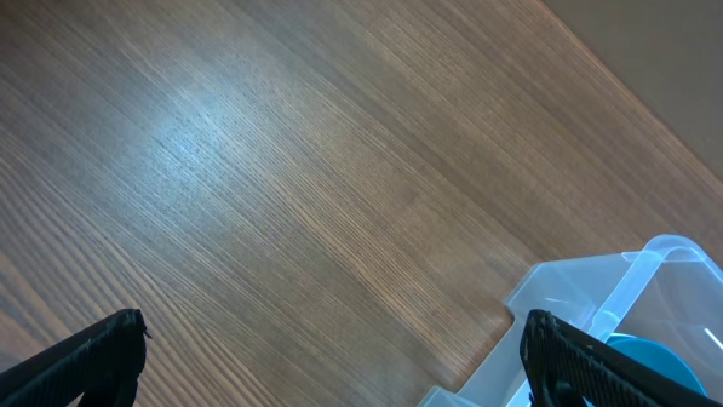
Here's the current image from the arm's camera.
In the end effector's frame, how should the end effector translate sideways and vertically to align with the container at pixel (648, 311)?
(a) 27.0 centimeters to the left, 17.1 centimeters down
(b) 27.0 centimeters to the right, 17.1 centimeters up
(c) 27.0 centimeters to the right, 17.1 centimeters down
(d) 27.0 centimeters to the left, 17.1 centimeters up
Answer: c
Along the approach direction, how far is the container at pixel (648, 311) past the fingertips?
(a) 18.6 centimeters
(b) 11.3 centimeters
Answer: a
